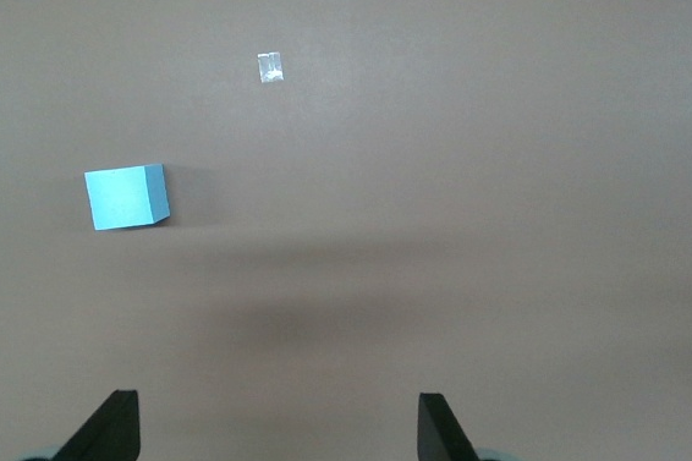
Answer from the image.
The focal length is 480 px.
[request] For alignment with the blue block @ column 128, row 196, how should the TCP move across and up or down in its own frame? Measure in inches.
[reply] It's 6.8 inches to the left and 2.4 inches up in the gripper's frame.
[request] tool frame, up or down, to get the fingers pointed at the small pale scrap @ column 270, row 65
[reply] Move the gripper up.
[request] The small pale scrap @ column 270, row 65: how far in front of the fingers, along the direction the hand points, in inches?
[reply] 14.2 inches forward.
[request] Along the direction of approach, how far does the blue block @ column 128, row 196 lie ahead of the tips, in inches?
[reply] That'd be 12.5 inches.
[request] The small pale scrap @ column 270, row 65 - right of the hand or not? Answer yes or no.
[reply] No.
